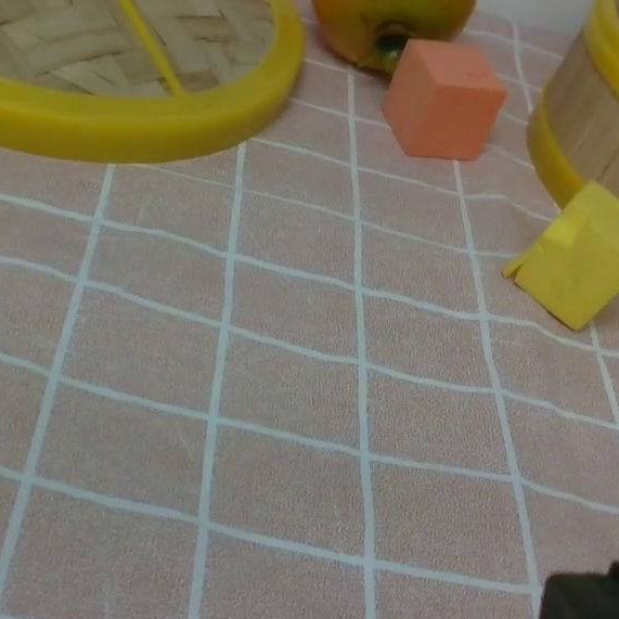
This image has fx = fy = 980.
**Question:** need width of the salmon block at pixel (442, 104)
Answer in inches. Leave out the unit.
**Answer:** 1.8

